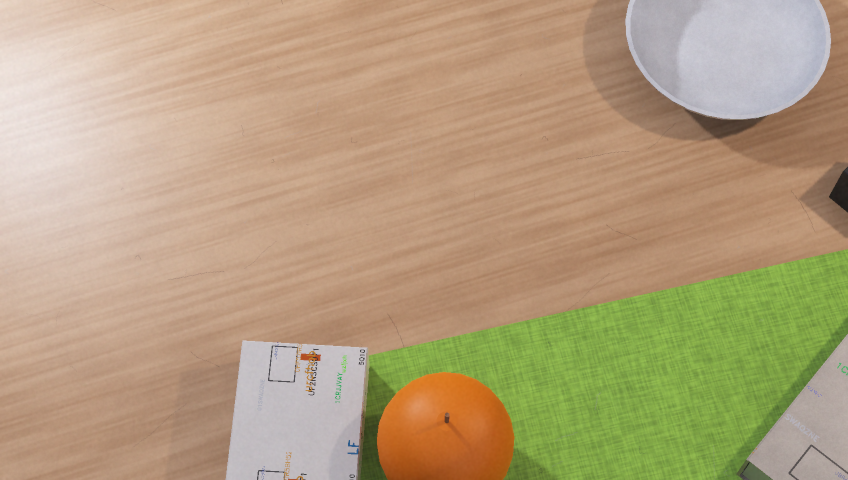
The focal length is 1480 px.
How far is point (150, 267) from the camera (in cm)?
89.7
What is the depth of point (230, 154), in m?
0.93
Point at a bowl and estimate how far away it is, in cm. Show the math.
Position in the image: (730, 52)
Edges: (635, 60), (827, 60)
Span in the image = 827 − 635 = 192 px
Physical span ≈ 12.0 cm
Distance from the camera = focal length × physical span ÷ span in the image = 1480 × 12.0 ÷ 192 = 92.5 cm
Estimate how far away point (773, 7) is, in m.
0.97
